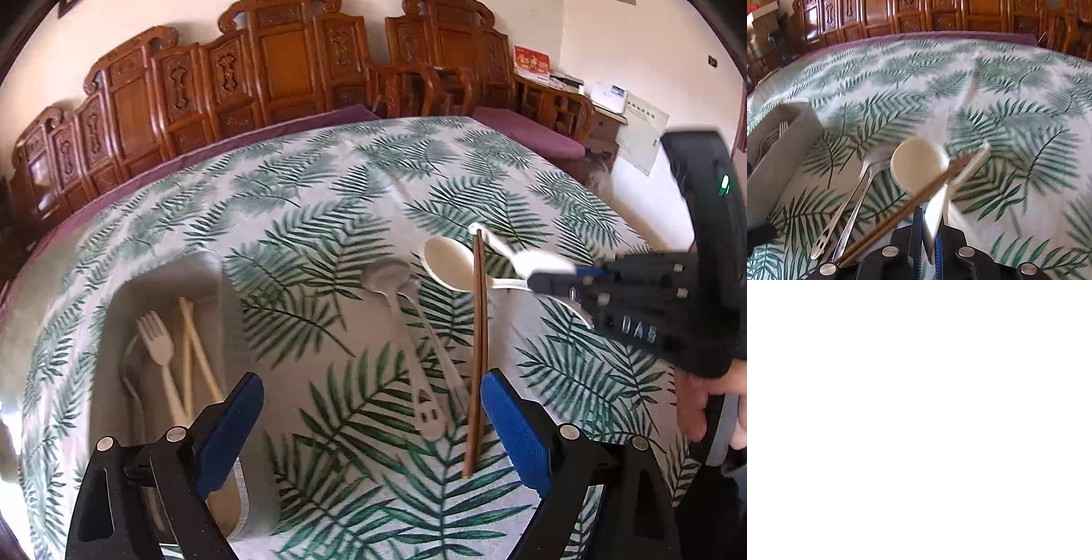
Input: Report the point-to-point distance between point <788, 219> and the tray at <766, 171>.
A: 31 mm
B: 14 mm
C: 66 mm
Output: C
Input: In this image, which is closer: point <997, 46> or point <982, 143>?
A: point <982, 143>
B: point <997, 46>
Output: A
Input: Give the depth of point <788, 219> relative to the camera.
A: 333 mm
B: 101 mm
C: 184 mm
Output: C
